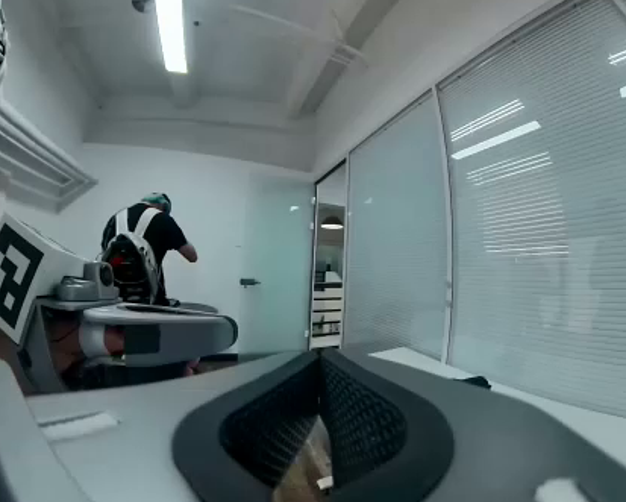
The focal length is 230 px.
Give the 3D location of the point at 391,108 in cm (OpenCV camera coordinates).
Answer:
(61.2, -112.1, 155.8)

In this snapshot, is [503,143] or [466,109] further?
[466,109]

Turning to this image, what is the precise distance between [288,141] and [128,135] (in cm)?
214.6

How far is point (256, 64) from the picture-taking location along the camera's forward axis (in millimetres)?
2255

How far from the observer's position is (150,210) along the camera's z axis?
1237 millimetres

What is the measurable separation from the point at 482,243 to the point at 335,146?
77.83 inches

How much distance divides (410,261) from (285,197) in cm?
193.2

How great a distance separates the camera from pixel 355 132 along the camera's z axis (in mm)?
2058

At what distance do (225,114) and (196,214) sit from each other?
1.432 metres

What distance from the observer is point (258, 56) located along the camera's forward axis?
7.030ft

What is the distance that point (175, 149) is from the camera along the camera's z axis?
2.498 m

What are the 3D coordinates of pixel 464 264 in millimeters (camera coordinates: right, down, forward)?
(750, 73, 1005)

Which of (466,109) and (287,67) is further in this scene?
(287,67)

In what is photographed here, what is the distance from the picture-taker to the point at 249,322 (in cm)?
261.5

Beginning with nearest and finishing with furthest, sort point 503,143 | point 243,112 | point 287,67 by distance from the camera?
point 503,143, point 287,67, point 243,112

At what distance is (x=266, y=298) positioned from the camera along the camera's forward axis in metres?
2.693

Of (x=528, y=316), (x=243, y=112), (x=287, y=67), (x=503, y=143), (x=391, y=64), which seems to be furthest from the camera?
(x=243, y=112)

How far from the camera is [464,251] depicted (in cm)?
100.8

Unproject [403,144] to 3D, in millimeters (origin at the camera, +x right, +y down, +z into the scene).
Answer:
(636, -747, 1447)

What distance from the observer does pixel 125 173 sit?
2.281 meters

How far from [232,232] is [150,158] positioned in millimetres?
1411

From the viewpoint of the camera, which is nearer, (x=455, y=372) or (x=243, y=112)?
(x=455, y=372)

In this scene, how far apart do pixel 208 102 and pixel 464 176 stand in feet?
10.555
